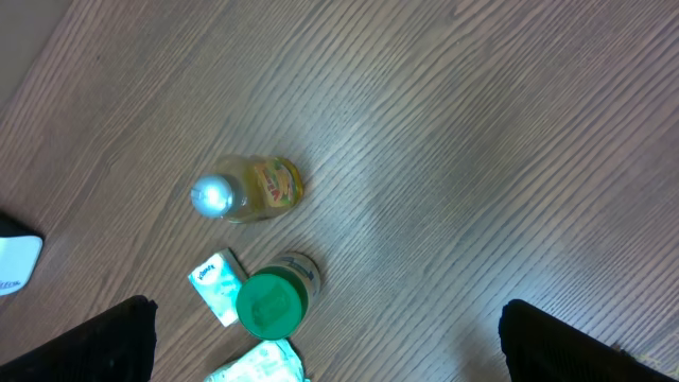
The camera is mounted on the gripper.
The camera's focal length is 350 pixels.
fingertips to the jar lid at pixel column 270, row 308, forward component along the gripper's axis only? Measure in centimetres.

17.6 centimetres.

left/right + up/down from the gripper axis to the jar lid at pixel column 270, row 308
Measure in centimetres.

6.4 centimetres to the left, 16.6 centimetres down.

